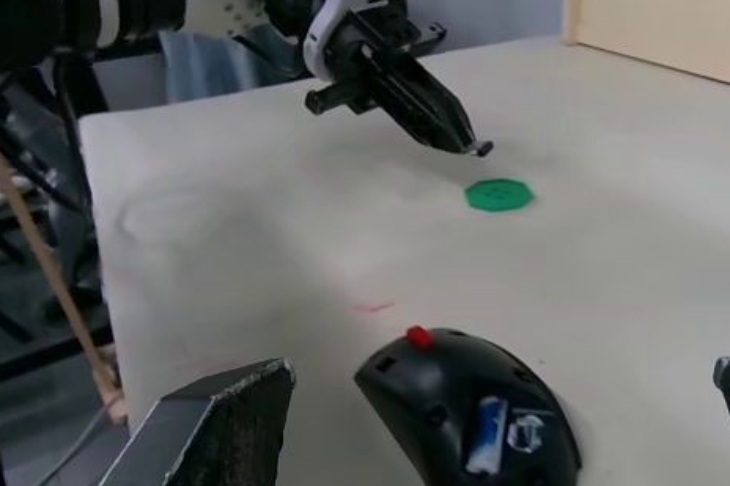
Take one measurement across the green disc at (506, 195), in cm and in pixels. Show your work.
Real size ≈ 4.6 cm
Edges: (466, 195), (532, 195)
Size in the image = 532 − 466 = 66 px
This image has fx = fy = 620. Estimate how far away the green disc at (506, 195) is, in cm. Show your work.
Distance from the camera = focal length × real size ÷ size in the image = 620 × 4.6 ÷ 66 = 43.2 cm
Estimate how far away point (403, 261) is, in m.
0.37
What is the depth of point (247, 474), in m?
0.08
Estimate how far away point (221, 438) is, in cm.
7.3
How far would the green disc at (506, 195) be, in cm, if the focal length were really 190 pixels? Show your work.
Distance from the camera = focal length × real size ÷ size in the image = 190 × 4.6 ÷ 66 = 13.2 cm
